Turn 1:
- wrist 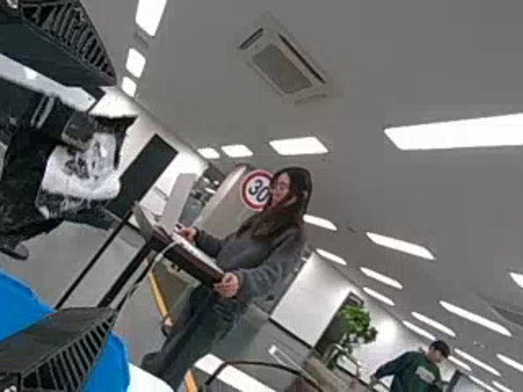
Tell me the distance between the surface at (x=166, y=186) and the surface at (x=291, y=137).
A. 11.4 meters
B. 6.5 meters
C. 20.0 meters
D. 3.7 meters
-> D.
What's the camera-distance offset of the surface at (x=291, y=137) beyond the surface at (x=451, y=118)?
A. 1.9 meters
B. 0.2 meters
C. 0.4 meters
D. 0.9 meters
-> A.
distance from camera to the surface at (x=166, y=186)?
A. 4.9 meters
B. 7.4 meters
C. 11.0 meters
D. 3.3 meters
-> B.
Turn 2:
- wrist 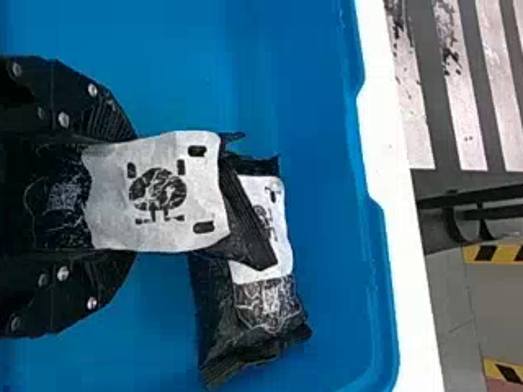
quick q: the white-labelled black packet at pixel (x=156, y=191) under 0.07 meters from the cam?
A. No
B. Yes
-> A.
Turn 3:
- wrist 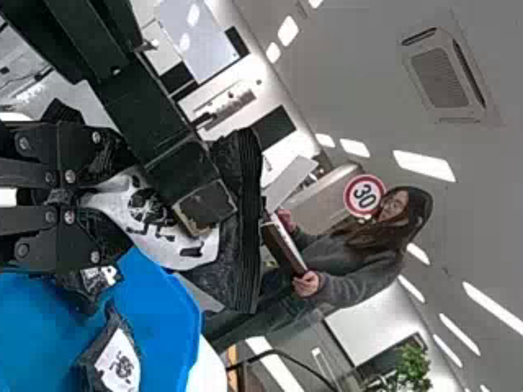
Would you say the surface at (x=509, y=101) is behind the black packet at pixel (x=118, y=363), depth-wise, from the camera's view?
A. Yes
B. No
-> A.
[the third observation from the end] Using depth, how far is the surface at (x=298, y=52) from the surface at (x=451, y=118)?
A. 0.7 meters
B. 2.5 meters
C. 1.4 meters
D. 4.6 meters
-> C.
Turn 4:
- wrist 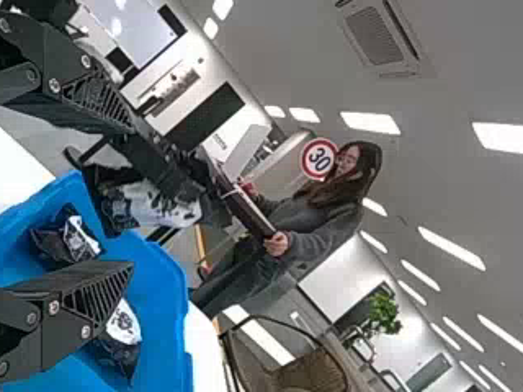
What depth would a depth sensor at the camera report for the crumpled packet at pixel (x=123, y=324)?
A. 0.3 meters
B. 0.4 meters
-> B.
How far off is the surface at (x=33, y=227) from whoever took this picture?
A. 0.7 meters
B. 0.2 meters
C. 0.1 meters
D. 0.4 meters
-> D.
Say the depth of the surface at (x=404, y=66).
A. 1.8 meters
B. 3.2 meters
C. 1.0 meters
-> B.
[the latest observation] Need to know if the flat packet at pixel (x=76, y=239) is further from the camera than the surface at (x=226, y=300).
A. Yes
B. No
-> B.
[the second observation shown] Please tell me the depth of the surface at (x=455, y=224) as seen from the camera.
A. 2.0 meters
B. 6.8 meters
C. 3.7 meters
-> A.
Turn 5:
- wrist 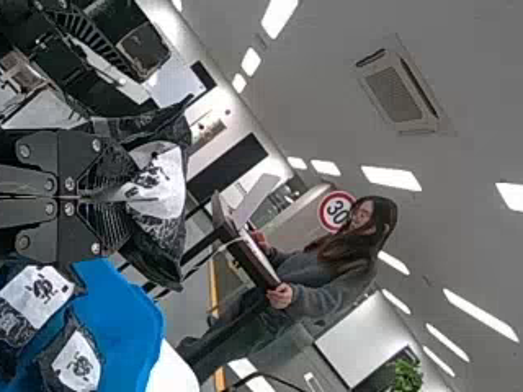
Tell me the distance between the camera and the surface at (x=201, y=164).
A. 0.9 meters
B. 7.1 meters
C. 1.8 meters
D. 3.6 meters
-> B.
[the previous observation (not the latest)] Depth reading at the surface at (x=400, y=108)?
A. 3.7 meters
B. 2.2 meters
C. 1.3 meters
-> A.
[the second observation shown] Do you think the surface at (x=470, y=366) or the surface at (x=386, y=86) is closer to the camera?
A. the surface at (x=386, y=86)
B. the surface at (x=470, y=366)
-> A.
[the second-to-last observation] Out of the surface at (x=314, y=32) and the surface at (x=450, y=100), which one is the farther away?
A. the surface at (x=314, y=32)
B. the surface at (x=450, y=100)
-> A.
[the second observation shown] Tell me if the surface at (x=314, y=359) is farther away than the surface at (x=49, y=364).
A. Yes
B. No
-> A.
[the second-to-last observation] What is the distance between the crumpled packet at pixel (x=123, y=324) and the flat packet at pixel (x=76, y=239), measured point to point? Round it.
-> 0.1 meters.
